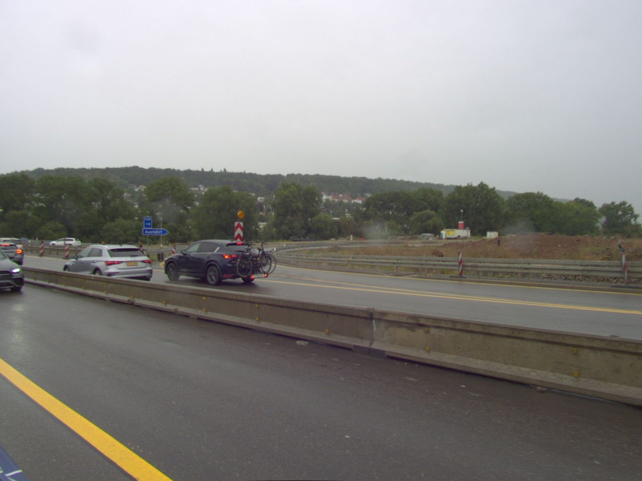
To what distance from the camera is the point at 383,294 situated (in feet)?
40.1

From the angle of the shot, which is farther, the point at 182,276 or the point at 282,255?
the point at 182,276

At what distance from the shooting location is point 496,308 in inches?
365

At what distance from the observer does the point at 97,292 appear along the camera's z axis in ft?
35.2

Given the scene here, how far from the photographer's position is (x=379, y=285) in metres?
15.0

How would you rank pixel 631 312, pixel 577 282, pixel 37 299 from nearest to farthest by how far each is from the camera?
pixel 631 312, pixel 37 299, pixel 577 282

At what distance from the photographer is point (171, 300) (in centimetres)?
838

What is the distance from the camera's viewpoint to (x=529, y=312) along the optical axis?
9.14m

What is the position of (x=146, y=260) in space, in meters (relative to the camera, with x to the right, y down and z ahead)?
(-5.63, 0.65, 12.63)

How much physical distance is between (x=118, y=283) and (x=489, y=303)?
938 cm

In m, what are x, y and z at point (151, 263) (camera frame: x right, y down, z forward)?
(-5.53, 0.73, 12.80)

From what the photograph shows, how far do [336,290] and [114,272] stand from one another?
7.04m

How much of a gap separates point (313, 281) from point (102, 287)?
783cm

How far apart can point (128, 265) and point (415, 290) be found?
9.15 m

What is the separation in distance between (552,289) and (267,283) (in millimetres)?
9938

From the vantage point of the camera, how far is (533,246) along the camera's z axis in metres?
70.4

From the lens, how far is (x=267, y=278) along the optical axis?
13.4 m

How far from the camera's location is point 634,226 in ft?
61.3

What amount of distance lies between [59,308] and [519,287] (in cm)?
1430

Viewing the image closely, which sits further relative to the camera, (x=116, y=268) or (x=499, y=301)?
(x=116, y=268)

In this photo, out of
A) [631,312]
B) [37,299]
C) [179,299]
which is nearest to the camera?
[179,299]

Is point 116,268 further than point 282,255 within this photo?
No

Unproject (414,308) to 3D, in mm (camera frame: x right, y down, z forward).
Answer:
(2158, 1537, 9482)
